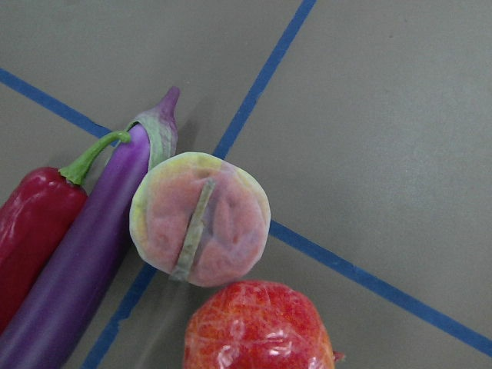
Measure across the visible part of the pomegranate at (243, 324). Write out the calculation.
True size ≈ 7.3 cm
Edge pixels: (188, 324), (323, 324)
Size in the image = 323 − 188 = 135 px
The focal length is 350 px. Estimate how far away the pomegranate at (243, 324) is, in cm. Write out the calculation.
Distance from the camera = focal length × true size / size in the image = 350 × 7.3 / 135 = 18.9 cm
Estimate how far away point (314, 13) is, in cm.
30.0
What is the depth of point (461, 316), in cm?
23.7
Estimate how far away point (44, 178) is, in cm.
22.4
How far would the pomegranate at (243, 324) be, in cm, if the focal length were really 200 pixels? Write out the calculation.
Distance from the camera = focal length × true size / size in the image = 200 × 7.3 / 135 = 10.8 cm
